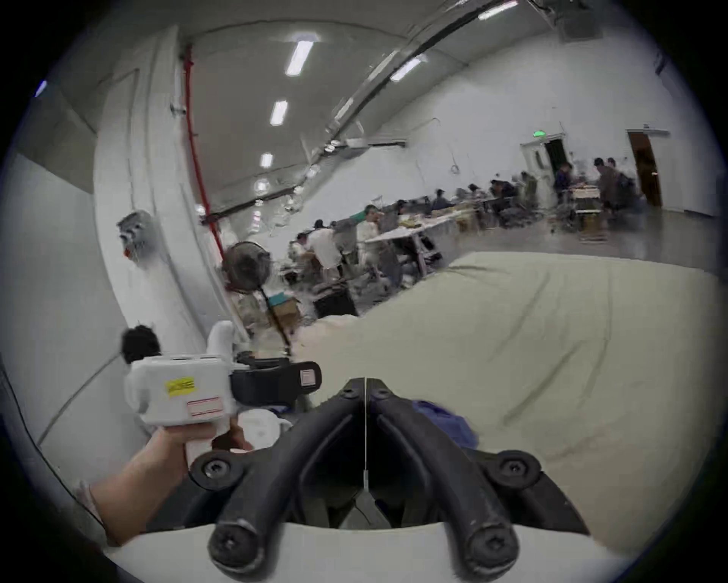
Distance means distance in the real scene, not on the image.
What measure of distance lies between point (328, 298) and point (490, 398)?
5.854ft

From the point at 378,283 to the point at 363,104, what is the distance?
13.731 ft

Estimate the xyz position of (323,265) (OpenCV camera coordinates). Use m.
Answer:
(-0.664, -0.444, 3.546)

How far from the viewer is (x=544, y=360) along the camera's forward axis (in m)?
0.431

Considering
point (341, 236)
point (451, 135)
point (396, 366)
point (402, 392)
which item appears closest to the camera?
point (402, 392)

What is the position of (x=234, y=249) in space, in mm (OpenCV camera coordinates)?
(-869, -286, 1268)

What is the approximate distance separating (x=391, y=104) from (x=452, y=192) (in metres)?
4.366

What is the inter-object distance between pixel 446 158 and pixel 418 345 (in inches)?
333.85

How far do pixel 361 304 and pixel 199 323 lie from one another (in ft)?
6.571

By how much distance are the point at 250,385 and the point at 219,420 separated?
0.053 m

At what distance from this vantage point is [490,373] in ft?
1.616

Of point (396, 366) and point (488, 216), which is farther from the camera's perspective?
point (488, 216)

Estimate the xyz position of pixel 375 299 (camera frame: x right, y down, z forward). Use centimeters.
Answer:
(16.4, 10.2, 289.8)

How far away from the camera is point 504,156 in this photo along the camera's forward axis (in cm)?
499.2

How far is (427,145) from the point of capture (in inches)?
280.79

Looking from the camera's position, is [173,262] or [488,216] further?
[488,216]

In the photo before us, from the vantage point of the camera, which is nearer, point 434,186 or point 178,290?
point 178,290

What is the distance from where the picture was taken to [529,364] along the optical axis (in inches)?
17.63

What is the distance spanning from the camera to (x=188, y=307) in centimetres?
148.3

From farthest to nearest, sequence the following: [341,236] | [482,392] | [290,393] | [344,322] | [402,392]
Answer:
1. [341,236]
2. [344,322]
3. [402,392]
4. [482,392]
5. [290,393]

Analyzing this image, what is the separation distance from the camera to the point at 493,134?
4.833m

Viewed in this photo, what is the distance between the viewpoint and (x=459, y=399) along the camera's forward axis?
1.509 ft

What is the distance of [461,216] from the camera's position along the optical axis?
192.62 inches
